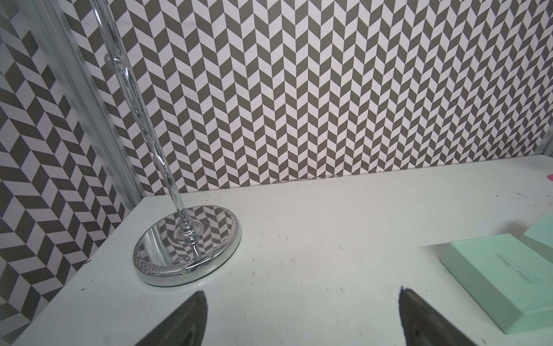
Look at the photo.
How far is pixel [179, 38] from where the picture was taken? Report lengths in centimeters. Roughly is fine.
34 centimeters or so.

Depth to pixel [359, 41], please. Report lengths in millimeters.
Roughly 392 millimeters from the viewpoint.

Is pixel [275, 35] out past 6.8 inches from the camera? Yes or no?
Yes

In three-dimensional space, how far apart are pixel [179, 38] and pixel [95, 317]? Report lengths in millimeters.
It's about 400 millimeters.

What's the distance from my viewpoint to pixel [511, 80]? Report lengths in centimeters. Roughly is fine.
Maybe 47 centimeters.

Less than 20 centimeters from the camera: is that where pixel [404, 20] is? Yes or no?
No

